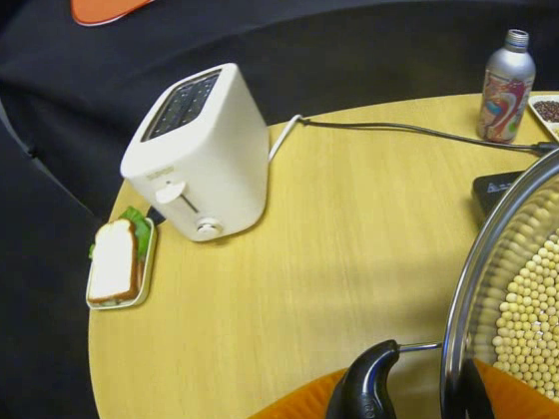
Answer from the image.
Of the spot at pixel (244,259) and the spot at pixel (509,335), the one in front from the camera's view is the spot at pixel (509,335).
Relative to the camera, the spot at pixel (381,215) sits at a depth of 234 millimetres.
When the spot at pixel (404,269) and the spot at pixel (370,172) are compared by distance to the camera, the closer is the spot at pixel (404,269).
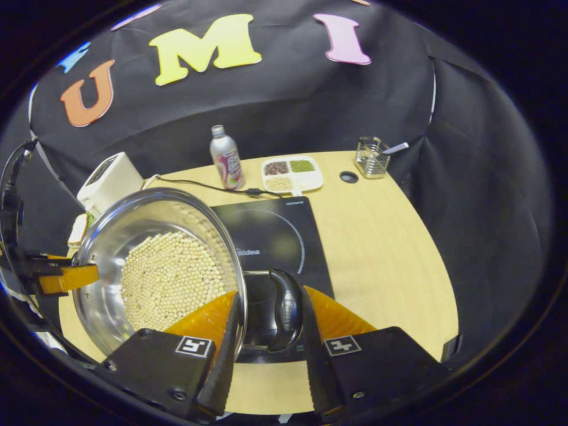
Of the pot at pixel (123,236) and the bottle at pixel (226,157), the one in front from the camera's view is the pot.
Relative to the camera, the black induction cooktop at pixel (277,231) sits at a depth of 359 millimetres.
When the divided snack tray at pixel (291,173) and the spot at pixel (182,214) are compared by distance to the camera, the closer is the spot at pixel (182,214).
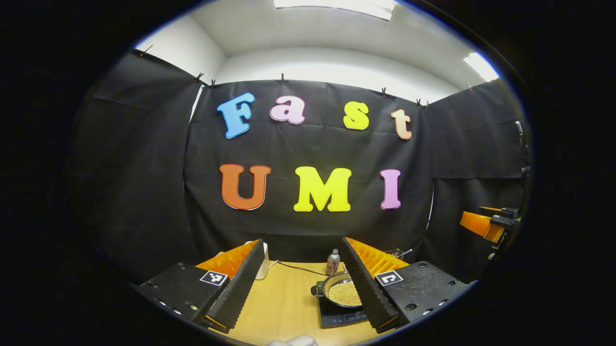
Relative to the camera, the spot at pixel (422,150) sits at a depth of 723 millimetres.
